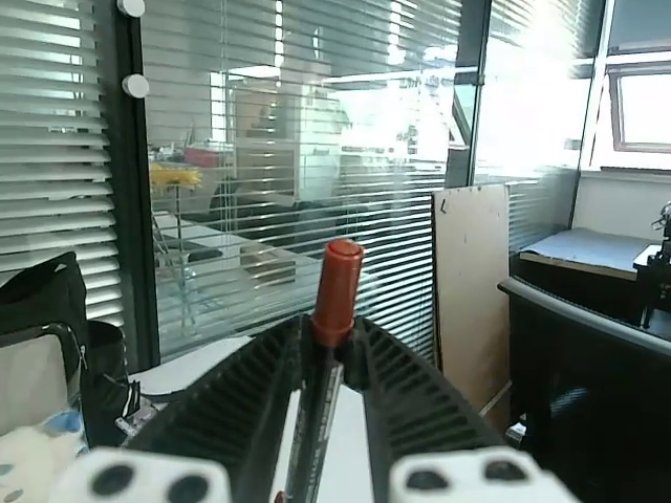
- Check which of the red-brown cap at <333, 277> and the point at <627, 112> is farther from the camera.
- The point at <627, 112>.
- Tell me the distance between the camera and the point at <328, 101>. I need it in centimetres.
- 94.4 cm.
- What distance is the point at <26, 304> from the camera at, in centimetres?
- 44.4 cm.
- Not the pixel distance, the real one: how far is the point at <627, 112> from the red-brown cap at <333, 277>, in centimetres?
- 209.4 cm.
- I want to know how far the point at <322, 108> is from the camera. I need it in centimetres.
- 93.7 cm.
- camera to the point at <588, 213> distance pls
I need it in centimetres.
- 196.9 cm.
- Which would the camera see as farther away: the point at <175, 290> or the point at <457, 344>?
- The point at <457, 344>.
